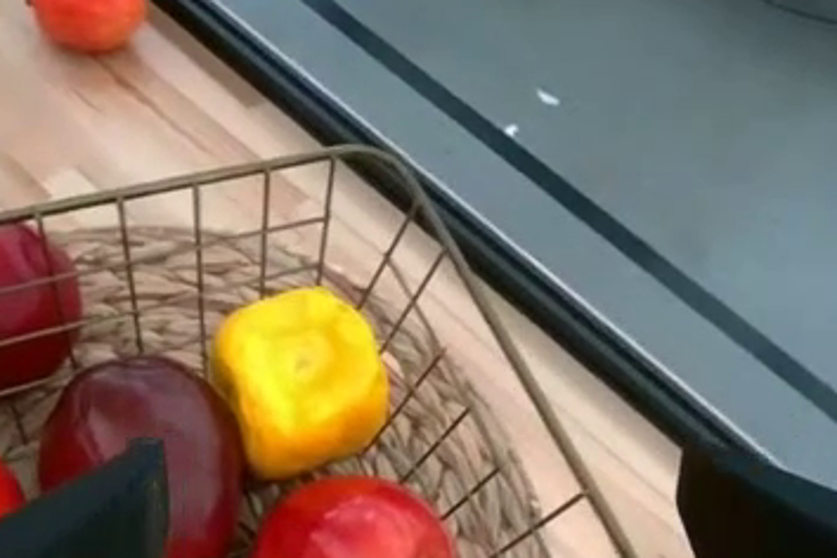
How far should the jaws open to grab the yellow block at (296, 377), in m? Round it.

Approximately 0.07m

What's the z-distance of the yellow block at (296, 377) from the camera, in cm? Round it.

Approximately 31cm

